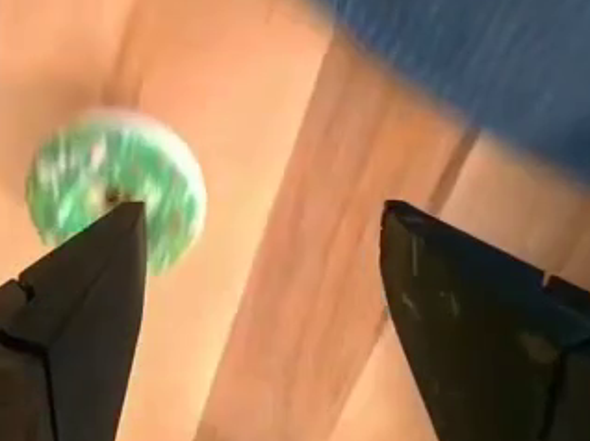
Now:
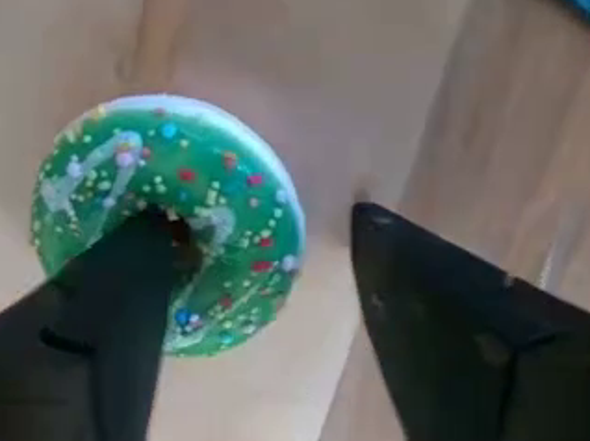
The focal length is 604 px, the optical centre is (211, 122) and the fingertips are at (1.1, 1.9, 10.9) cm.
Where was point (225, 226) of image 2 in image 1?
[155, 200]
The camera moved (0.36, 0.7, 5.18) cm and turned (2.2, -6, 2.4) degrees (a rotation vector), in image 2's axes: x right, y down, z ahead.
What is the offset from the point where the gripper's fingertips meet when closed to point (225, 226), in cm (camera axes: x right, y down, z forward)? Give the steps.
Match in image 1: (155, 200)
Lens distortion: small
Without the rotation = (155, 200) rotated by (-2.2, 6, -2.4) degrees = (222, 224)
Disparity in x = 222 − 225 = -3 px, too small to triangulate
Estimated depth ≈ 9.3 cm
Right of the camera = (x − centre x) × depth ÷ focal length = (225 − 211) × 9.3 ÷ 604 = 0.2 cm
Down from the camera = (y − centre y) × depth ÷ focal length = (226 − 122) × 9.3 ÷ 604 = 1.6 cm
Offset = (right, down, depth) − fingertips = (0.2, 1.6, 9.3) − (1.1, 1.9, 10.9) = (-0.9, -0.3, -1.6) cm
Between the fingers? yes
